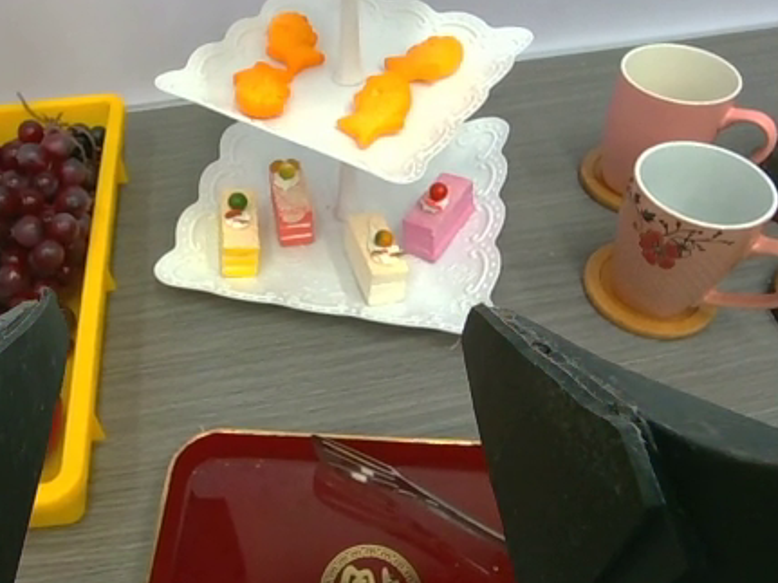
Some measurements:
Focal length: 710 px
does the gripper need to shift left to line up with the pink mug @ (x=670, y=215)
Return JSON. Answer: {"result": false}
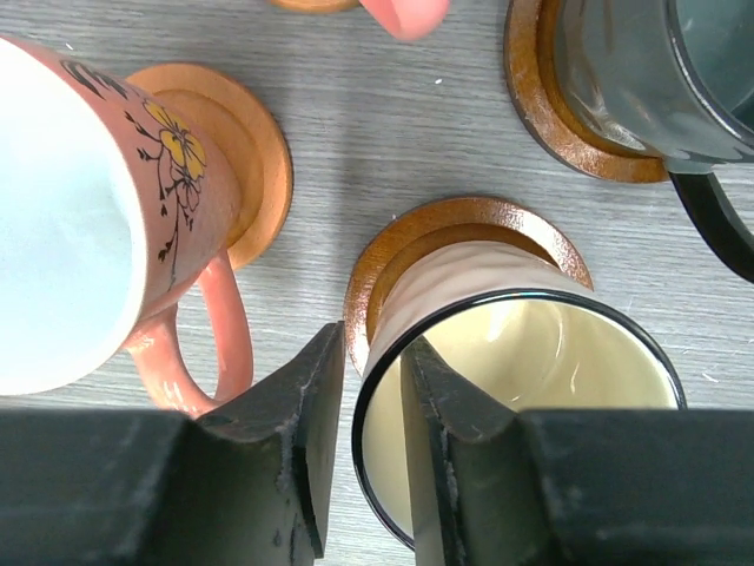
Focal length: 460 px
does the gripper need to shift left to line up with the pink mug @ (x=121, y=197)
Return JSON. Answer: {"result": true}
